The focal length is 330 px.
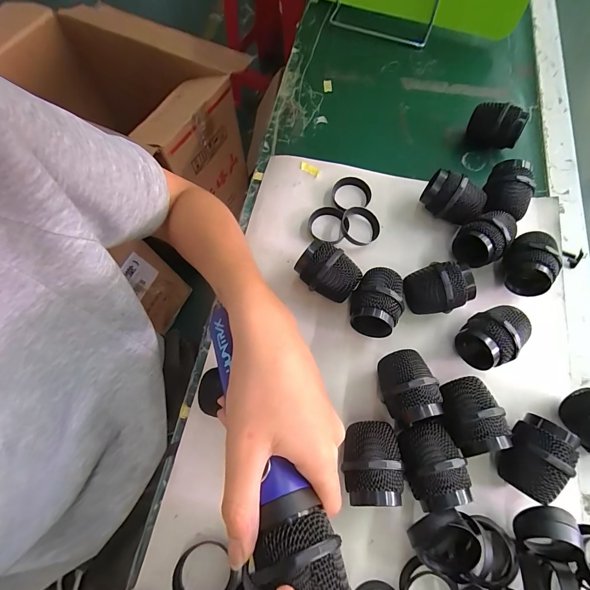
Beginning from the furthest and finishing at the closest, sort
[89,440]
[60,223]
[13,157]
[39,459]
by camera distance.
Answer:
[89,440] > [39,459] > [60,223] > [13,157]

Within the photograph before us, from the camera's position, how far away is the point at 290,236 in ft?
1.210

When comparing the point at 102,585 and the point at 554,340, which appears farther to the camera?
the point at 102,585

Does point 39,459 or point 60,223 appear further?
point 39,459

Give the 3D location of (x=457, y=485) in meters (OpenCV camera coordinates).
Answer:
(0.119, 0.139, 0.229)

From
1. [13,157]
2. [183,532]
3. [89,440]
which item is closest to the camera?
[13,157]

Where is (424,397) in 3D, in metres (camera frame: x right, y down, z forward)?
(0.104, 0.081, 0.250)

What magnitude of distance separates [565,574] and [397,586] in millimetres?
120

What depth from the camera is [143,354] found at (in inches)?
13.08

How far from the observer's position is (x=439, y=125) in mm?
418

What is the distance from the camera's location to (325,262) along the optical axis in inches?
11.67

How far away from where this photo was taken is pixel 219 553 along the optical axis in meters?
0.257

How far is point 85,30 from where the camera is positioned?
0.898 metres

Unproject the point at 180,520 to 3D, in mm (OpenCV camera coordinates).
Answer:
(-92, 183, 268)

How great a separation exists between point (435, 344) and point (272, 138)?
0.318 metres

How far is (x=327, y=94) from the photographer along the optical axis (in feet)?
1.506

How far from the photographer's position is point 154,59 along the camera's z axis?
0.849 meters

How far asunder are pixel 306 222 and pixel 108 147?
0.193 meters

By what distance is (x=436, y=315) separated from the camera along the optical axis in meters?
0.313

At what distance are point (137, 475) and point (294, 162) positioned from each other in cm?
39.5

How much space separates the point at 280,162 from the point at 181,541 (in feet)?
1.281

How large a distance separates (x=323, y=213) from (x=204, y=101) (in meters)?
0.570

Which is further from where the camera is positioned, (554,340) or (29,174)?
(554,340)
